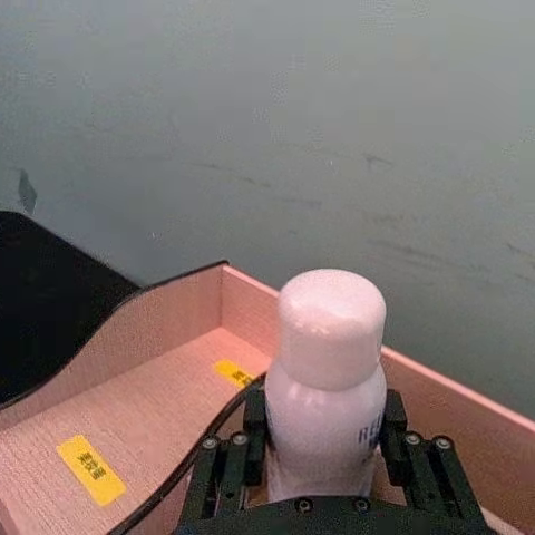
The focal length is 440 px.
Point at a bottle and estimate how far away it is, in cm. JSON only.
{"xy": [328, 361], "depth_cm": 12.3}
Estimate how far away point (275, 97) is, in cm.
34.5
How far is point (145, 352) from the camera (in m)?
0.298
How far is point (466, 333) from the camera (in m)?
0.310
